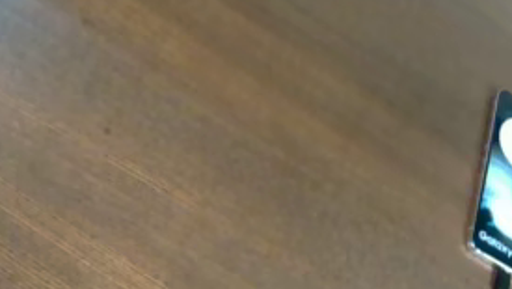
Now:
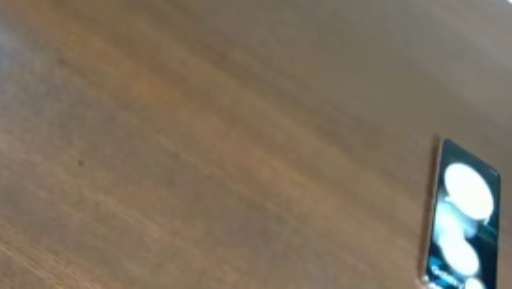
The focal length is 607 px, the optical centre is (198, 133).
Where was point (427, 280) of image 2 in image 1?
[473, 247]
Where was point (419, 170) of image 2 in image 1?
[472, 126]
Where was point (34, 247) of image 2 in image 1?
[58, 220]
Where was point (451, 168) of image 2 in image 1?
[507, 124]
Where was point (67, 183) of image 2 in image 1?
[92, 152]
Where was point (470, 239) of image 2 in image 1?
out of view
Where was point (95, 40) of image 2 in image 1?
out of view
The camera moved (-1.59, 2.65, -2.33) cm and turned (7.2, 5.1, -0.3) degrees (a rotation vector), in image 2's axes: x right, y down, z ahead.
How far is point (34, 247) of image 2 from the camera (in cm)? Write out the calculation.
In image 1: (58, 220)
Lens distortion: small
Without the rotation = (58, 220) rotated by (-7.2, -5.1, 0.3) degrees = (-6, 302)
Shift in y = 302 - 247 = 55 px
Pixels from centre = 302 - 133 = 169 px
Depth = (focal length * move down - pixels from centre * move ahead) / shift = (607 * 2.65 - 169 * (-2.33)) / 55 = (1608.55 - (-393.77)) / 55 = 2002.32 / 55 = 36.4 cm
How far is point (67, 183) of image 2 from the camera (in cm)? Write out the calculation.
In image 1: (92, 152)
Lens distortion: small
Without the rotation = (92, 152) rotated by (-7.2, -5.1, 0.3) degrees = (33, 230)
Shift in y = 230 - 183 = 47 px
Pixels from centre = 230 - 133 = 97 px
Depth = (focal length * move down - pixels from centre * move ahead) / shift = (607 * 2.65 - 97 * (-2.33)) / 47 = (1608.55 - (-226.01)) / 47 = 1834.56 / 47 = 39.0 cm
